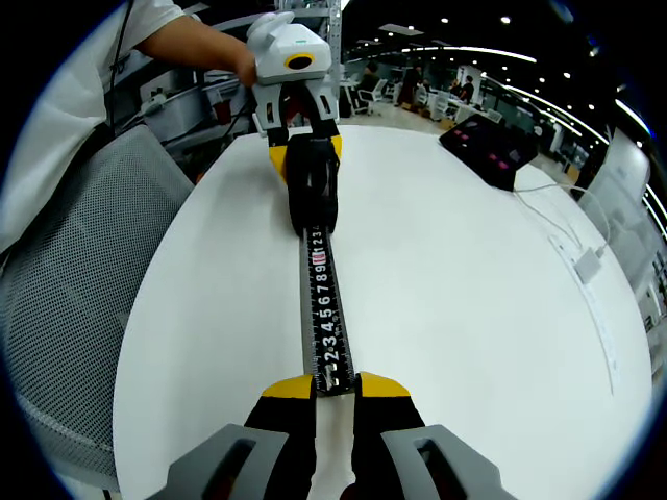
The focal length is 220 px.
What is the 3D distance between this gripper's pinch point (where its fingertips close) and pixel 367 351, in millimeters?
21

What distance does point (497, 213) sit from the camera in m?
0.248

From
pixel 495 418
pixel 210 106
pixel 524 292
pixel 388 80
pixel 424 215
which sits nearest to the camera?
pixel 495 418

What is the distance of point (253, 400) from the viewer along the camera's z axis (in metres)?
0.113

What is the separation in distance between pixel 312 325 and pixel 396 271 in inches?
3.47

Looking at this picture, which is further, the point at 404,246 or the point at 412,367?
the point at 404,246

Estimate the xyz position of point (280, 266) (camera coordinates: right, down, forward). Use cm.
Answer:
(-4.8, 0.1, 18.9)

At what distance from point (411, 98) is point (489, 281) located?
5177 mm

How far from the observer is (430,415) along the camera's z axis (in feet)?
0.351

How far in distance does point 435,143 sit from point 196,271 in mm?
568

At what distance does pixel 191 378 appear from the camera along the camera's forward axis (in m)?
0.116

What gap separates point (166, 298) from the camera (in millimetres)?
160

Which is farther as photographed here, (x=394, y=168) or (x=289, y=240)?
(x=394, y=168)

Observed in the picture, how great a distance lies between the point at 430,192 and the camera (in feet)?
0.921

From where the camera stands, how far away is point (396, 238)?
0.703 feet

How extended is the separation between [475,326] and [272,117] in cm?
28.6

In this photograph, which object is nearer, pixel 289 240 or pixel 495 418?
pixel 495 418

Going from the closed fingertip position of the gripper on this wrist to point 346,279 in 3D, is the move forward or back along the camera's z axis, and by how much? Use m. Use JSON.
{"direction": "forward", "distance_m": 0.053}

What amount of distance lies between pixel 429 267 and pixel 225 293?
178 mm

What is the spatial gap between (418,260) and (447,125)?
446.8 cm

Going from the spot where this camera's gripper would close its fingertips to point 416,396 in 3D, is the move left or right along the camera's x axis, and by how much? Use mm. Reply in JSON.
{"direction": "right", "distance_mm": 47}

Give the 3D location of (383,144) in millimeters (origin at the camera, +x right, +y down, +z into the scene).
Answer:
(101, -259, 418)

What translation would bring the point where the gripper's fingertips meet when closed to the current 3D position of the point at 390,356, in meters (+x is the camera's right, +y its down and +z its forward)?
(0.032, -0.001, 0.009)

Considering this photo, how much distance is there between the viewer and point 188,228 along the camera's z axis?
23.1 cm

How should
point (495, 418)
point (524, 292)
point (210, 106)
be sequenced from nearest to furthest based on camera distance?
point (495, 418) → point (524, 292) → point (210, 106)

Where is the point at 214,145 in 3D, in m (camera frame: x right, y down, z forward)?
(-0.981, -0.963, 1.392)

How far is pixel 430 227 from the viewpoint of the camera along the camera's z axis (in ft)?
0.741
